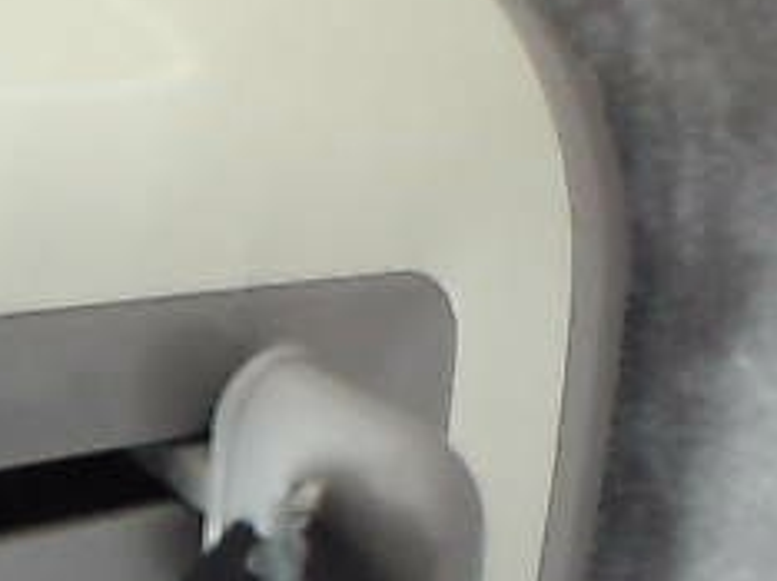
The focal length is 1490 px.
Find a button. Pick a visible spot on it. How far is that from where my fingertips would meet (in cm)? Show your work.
Where the fingertips would meet: pixel (304, 550), depth ≈ 13.4 cm
Button: pixel (346, 469), depth ≈ 13.2 cm
Forward = object depth - fingertip depth = 13.2 - 13.4 = -0.2 cm
Right of the fingertips ≈ 0.4 cm
Down from the fingertips ≈ -0.7 cm
Total distance = √(forward² + right² + down²) = √((-0.2)² + 0.4² + (-0.7)²) = 0.8 cm
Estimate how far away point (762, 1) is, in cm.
17.0
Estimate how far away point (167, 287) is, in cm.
14.3
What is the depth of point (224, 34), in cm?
15.5
